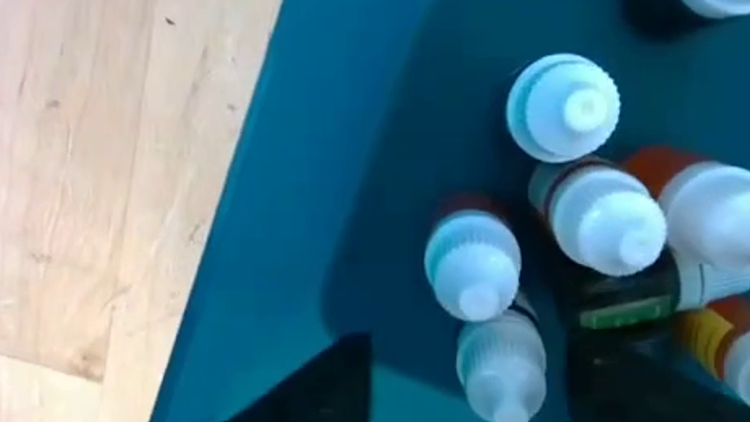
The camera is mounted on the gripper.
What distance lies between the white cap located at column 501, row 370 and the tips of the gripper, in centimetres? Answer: Estimated at 1.6cm.
